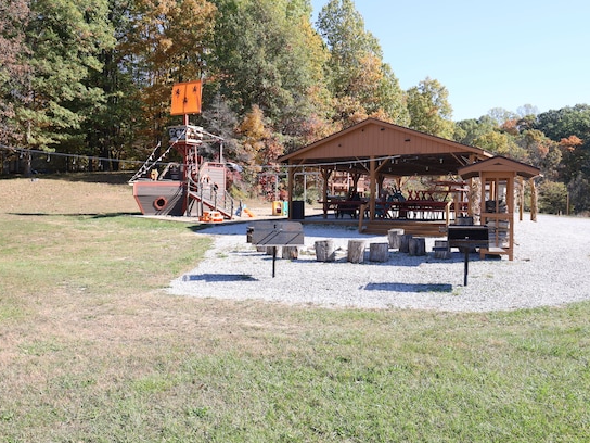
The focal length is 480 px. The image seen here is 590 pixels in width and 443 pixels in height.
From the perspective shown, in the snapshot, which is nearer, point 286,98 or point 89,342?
point 89,342

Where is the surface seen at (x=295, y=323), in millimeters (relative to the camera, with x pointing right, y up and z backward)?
(5, -1219, -5721)

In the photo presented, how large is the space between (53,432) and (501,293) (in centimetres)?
649

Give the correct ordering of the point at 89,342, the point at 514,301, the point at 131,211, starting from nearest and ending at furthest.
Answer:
the point at 89,342
the point at 514,301
the point at 131,211

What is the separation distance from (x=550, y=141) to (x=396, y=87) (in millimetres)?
21046

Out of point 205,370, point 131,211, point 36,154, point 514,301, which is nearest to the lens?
point 205,370

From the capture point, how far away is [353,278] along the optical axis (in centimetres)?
876

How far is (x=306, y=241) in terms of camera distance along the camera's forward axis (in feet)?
45.0

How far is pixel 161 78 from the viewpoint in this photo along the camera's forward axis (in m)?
35.5

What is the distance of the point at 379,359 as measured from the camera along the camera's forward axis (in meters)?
4.33

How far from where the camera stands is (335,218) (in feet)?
67.7

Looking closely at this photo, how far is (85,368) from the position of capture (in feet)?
13.6

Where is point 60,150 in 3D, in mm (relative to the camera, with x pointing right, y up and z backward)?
(-19619, 5937, -39234)

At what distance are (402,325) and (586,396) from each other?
2.20m

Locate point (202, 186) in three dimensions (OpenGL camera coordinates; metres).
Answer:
(-4.47, 1.70, -22.84)

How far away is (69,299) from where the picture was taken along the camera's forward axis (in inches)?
272

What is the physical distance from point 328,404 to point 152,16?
3596 centimetres

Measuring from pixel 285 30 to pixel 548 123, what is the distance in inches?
1949

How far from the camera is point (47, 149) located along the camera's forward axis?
103 feet

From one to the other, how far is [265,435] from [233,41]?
33.6 m

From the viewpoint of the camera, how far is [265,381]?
3.89 metres

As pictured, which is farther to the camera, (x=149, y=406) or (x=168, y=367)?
(x=168, y=367)

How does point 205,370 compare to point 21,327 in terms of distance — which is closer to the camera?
point 205,370
